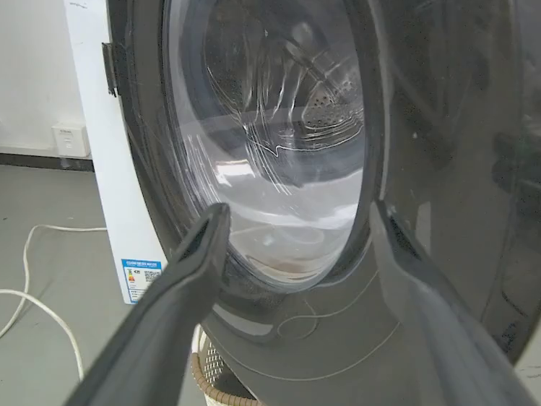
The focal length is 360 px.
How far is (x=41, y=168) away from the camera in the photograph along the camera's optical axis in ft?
3.997

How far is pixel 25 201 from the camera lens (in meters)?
1.054

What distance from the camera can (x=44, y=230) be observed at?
0.945 meters

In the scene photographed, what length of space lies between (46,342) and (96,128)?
0.413m

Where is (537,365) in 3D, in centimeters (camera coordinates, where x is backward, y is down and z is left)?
(-62.7, 31.7, -51.2)

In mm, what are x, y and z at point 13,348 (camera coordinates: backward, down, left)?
(-656, 254, 448)

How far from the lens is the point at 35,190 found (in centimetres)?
110.9

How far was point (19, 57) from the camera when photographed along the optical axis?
1.033 m

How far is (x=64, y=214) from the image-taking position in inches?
39.41

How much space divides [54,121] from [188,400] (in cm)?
95.1

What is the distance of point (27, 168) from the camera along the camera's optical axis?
1.224 metres

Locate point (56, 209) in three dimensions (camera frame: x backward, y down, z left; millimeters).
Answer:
(-1025, 17, 583)

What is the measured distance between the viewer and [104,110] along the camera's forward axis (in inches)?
19.53

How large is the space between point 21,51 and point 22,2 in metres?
0.134

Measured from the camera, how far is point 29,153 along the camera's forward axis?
119.8cm
